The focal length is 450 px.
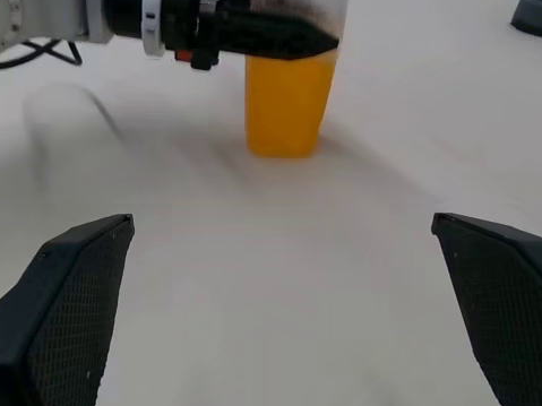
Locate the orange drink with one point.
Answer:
[286,101]

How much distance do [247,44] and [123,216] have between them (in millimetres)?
201

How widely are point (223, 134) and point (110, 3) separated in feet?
0.441

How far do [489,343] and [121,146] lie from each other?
314 millimetres

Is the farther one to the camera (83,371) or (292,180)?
(292,180)

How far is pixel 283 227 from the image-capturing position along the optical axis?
296mm

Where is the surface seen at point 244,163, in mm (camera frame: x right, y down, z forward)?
(-21, -30, 341)

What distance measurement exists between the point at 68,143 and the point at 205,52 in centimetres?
14.7

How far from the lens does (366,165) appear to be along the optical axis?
13.72 inches

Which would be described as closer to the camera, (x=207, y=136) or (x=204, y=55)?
(x=204, y=55)

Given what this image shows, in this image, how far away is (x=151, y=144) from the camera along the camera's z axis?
1.150ft

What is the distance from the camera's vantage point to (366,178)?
13.32 inches

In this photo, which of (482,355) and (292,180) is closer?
(482,355)

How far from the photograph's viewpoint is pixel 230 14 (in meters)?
0.262

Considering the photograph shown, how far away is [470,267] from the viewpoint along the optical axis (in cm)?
9.3

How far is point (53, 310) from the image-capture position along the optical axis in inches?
2.44

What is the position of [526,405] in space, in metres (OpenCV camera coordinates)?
(0.041, 0.032, 0.075)

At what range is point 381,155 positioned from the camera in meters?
0.360
